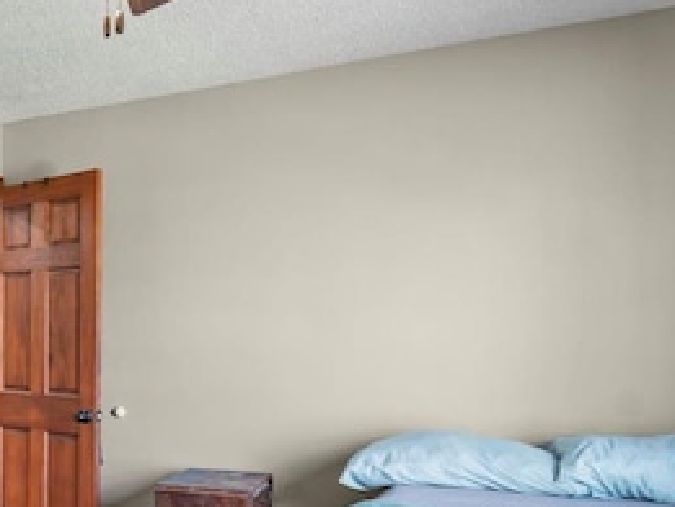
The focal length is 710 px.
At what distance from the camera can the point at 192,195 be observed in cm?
354

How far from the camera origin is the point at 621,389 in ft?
10.1

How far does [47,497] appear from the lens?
3.17 metres

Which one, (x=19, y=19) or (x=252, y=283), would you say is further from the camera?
(x=252, y=283)

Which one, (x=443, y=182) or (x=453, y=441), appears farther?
(x=443, y=182)

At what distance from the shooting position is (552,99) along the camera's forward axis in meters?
3.30

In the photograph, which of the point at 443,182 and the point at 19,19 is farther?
the point at 443,182

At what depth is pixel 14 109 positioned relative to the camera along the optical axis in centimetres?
360

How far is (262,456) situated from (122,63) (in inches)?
75.2

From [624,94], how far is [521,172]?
1.44ft

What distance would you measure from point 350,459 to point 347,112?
5.08 ft

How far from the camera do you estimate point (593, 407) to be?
309 cm

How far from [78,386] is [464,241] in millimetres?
1833

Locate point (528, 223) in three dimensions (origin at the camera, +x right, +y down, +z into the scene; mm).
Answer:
(721, -93, 3248)

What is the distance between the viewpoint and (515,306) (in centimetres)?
321

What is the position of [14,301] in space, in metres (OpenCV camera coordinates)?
(-1.67, 0.23, 3.41)

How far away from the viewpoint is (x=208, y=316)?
3.44 metres

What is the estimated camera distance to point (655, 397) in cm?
306

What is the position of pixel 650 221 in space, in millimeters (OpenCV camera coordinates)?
(1124, -88, 3171)

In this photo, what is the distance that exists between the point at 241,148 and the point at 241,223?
1.19 ft

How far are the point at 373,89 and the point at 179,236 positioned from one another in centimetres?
111
